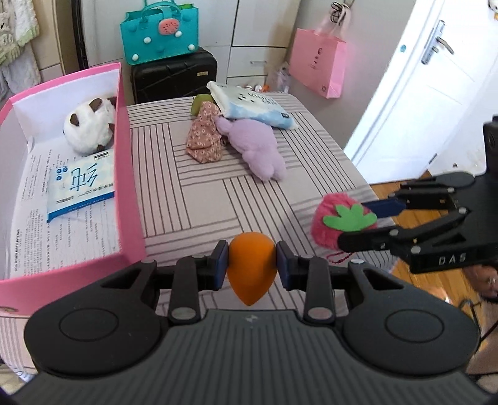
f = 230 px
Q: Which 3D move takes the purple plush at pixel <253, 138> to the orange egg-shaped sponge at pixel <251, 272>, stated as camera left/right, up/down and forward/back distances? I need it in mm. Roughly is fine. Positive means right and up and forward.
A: [-3, -122, -166]
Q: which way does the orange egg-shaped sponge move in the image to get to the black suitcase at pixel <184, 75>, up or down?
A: up
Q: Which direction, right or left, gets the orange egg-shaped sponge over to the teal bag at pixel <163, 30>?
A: left
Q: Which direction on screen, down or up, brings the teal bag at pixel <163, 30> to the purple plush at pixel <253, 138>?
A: down
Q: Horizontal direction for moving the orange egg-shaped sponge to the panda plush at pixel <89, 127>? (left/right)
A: left
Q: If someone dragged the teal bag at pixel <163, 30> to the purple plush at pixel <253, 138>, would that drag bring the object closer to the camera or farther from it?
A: closer
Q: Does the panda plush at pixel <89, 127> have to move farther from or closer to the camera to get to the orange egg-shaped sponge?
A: closer
